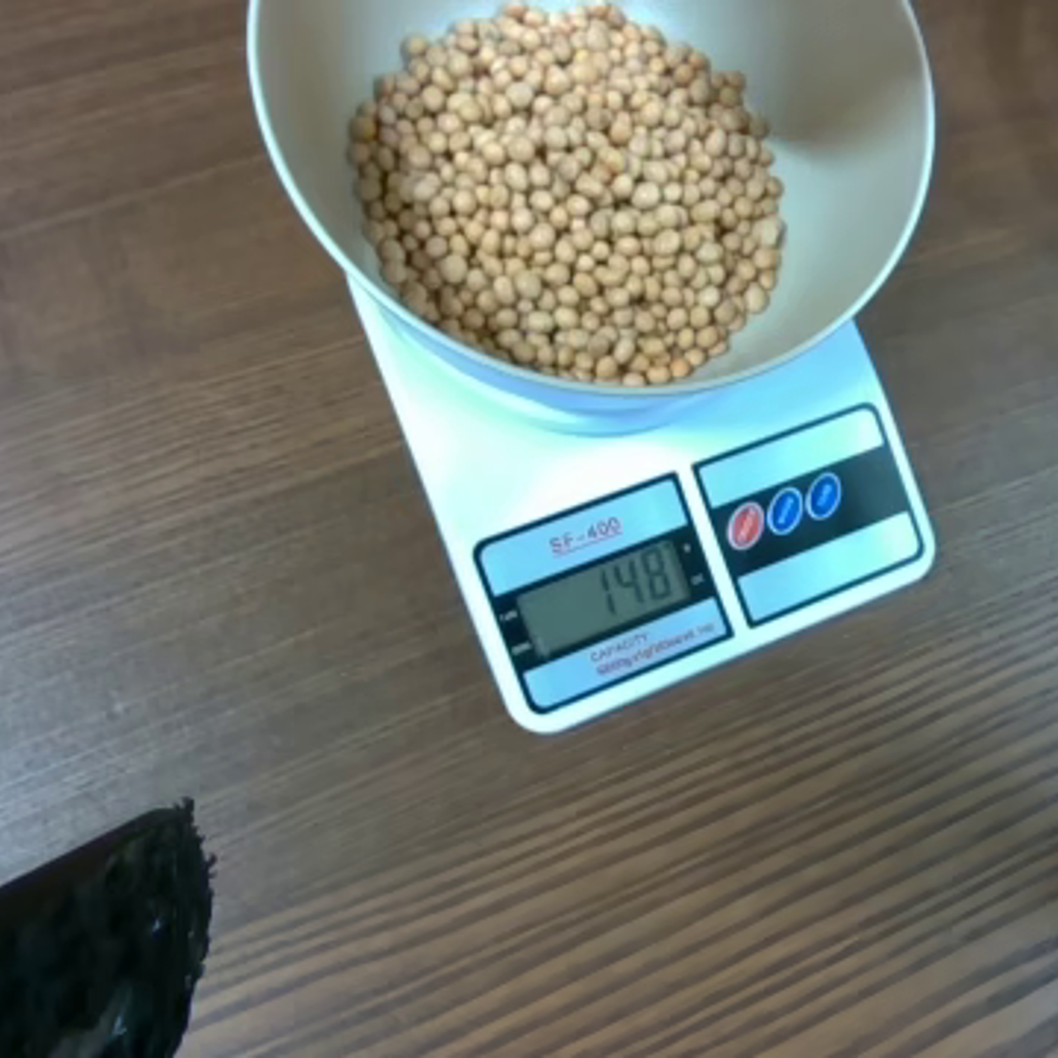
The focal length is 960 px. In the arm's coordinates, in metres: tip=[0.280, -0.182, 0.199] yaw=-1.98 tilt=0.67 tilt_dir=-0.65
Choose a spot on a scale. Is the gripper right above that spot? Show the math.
Scale: at (659, 542)
Spot straight below the gripper: (545, 766)
Error right in the image ~ 0.032 m
Error up in the image ~ 0.069 m
Image right, in the arm's axes = (cos(yaw), sin(yaw)) = (cos(-1.98), sin(-1.98)) = (-0.398, -0.917)
Image up, in the arm's axes = (-sin(yaw), cos(yaw)) = (0.917, -0.398)
Move = error right * image right + error up * image up = 0.032 * (-0.398, -0.917) + 0.069 * (0.917, -0.398) = (0.051, -0.057) m
Goal = tip + move = (0.280, -0.182) + (0.051, -0.057) = (0.331, -0.239) m
Length of the move = sqrt(0.051**2 + (-0.057)**2) = 0.076 m
Lined up (within 0.02 m)? 0.076 >= 0.02, so no
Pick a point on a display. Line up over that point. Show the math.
Display: at (627, 589)
Spot straight below the gripper: (545, 766)
Error right in the image ~ 0.023 m
Error up in the image ~ 0.055 m
Image right, in the arm's axes = (cos(yaw), sin(yaw)) = (cos(-1.98), sin(-1.98)) = (-0.398, -0.917)
Image up, in the arm's axes = (-sin(yaw), cos(yaw)) = (0.917, -0.398)
Move = error right * image right + error up * image up = 0.023 * (-0.398, -0.917) + 0.055 * (0.917, -0.398) = (0.041, -0.043) m
Goal = tip + move = (0.280, -0.182) + (0.041, -0.043) = (0.321, -0.225) m
Length of the move = sqrt(0.041**2 + (-0.043)**2) = 0.059 m
Lined up already (within 0.02 m)? 0.059 >= 0.02, so no
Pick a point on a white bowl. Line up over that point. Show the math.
White bowl: at (830, 54)
Spot straight below the gripper: (545, 766)
Error right in the image ~ 0.071 m
Error up in the image ~ 0.205 m
Image right, in the arm's axes = (cos(yaw), sin(yaw)) = (cos(-1.98), sin(-1.98)) = (-0.398, -0.917)
Image up, in the arm's axes = (-sin(yaw), cos(yaw)) = (0.917, -0.398)
Move = error right * image right + error up * image up = 0.071 * (-0.398, -0.917) + 0.205 * (0.917, -0.398) = (0.160, -0.147) m
Goal = tip + move = (0.280, -0.182) + (0.160, -0.147) = (0.440, -0.329) m
Length of the move = sqrt(0.160**2 + (-0.147)**2) = 0.217 m
Lined up already (within 0.02 m)? 0.217 >= 0.02, so no
